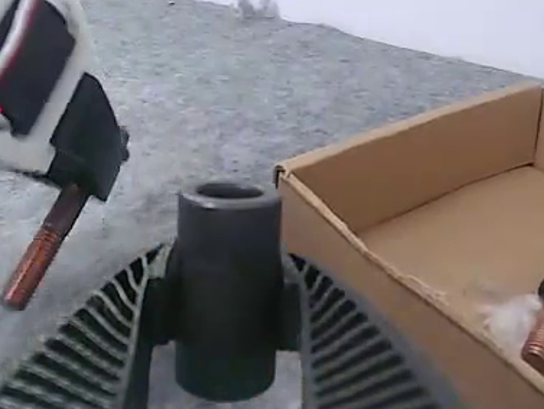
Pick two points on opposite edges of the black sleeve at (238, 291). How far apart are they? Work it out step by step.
Physical size ≈ 2.0 cm
Edge pixels: (170, 291), (282, 291)
Apparent size = 282 - 170 = 112 px
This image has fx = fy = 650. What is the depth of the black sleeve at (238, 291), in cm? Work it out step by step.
Depth = focal length × physical size / apparent size = 650 × 2.0 / 112 = 11.6 cm
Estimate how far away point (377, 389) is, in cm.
8.7
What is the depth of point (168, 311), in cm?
11.8
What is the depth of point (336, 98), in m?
0.42
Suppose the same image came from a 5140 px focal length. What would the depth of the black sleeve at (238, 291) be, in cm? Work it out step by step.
Depth = focal length × physical size / apparent size = 5140 × 2.0 / 112 = 91.8 cm
